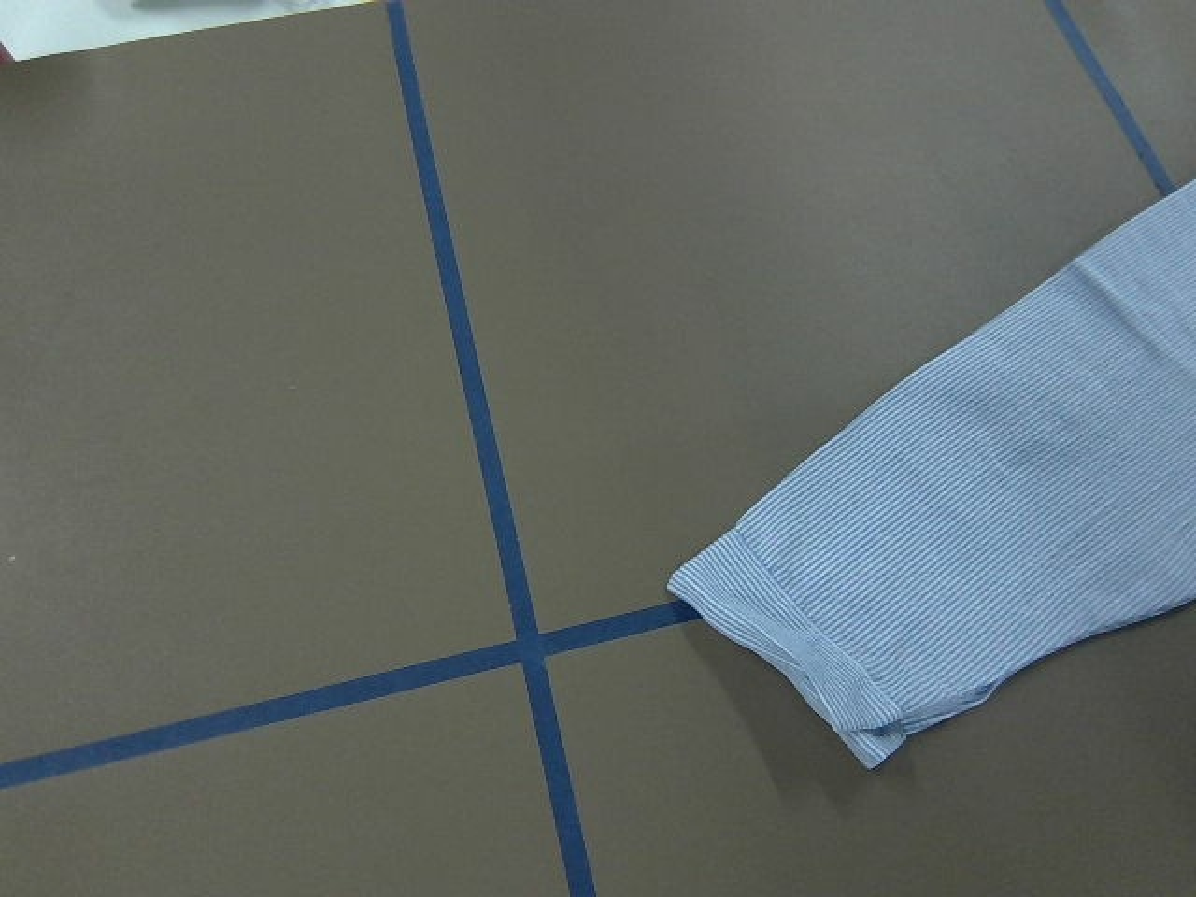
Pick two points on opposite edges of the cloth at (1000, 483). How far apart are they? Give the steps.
Actual span ≈ 14.7 cm
Edges: (920, 368), (1103, 630)
Apparent span = sqrt((1103 - 920)^2 + (630 - 368)^2) = 320 px
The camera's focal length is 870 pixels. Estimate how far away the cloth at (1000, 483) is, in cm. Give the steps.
Depth = focal length * actual span / apparent span = 870 * 14.7 / 320 = 40.0 cm
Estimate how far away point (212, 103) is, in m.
0.496
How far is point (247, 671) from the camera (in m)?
0.379
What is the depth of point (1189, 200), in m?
0.482
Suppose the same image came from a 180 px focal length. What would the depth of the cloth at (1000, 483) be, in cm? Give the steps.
Depth = focal length * actual span / apparent span = 180 * 14.7 / 320 = 8.3 cm
